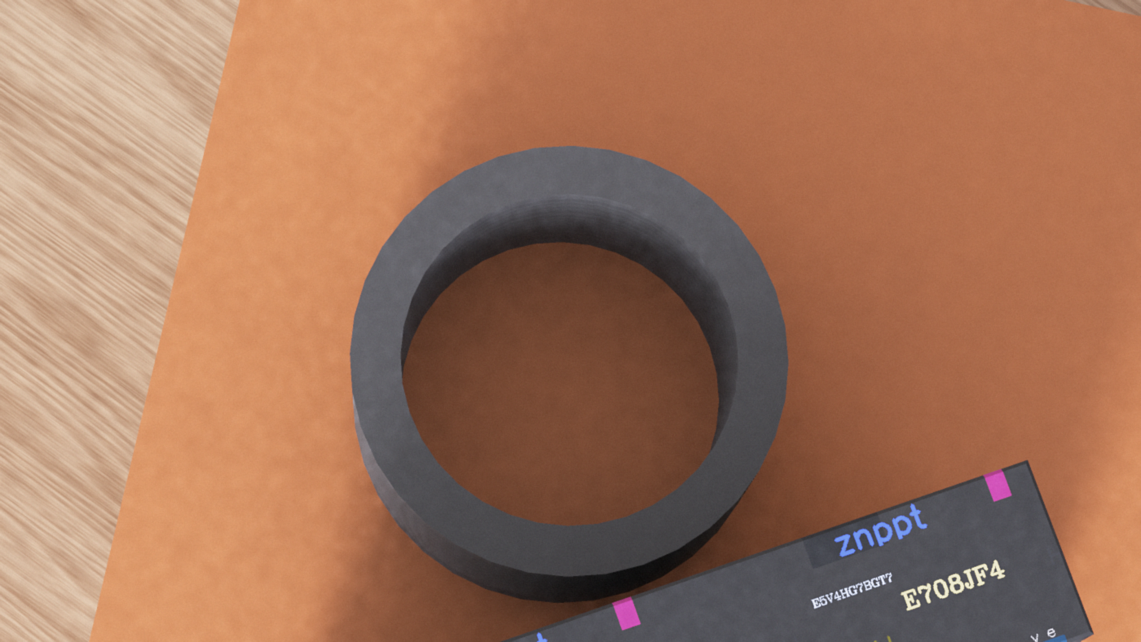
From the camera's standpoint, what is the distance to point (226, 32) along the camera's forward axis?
128.6 centimetres

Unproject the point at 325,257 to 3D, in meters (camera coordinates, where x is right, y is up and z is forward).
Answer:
(-0.059, 0.015, 0.805)

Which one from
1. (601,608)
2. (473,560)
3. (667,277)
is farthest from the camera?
(667,277)

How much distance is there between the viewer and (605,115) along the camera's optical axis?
816 millimetres

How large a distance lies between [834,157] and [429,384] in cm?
11.3

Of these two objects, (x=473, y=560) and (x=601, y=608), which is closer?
(x=601, y=608)

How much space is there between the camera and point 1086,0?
130.6 cm

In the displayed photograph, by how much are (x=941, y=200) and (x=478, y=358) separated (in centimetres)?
11.9

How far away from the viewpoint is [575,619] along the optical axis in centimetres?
70.4

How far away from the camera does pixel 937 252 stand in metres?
0.813

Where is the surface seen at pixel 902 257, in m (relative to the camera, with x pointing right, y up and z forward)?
(0.080, 0.015, 0.812)

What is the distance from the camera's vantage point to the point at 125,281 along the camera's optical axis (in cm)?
126.4

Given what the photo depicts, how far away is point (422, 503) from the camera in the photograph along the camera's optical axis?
74.5cm

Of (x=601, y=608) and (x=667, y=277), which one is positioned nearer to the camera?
(x=601, y=608)

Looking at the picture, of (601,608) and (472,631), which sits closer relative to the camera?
(601,608)

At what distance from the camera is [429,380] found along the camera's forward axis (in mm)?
800

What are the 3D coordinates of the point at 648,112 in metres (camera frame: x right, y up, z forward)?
(0.019, 0.051, 0.816)

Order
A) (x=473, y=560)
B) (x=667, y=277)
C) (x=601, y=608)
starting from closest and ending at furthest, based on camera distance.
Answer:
1. (x=601, y=608)
2. (x=473, y=560)
3. (x=667, y=277)

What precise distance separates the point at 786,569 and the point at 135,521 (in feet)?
0.554

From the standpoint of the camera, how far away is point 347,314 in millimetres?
802

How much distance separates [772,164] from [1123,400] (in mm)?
102

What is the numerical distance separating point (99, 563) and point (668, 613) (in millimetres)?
572

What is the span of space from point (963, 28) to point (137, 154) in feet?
1.708
